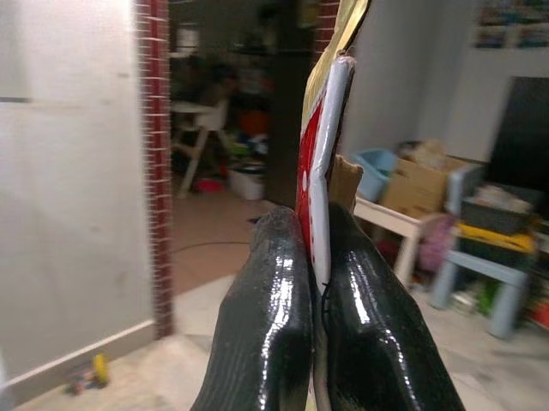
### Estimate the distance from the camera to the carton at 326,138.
6.4 centimetres

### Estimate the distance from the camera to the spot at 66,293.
96.3 centimetres

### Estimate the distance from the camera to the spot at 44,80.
82.2 centimetres

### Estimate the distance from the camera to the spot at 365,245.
6.8 centimetres

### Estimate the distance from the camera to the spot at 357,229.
7.3 centimetres

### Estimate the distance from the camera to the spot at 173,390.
102.4 centimetres

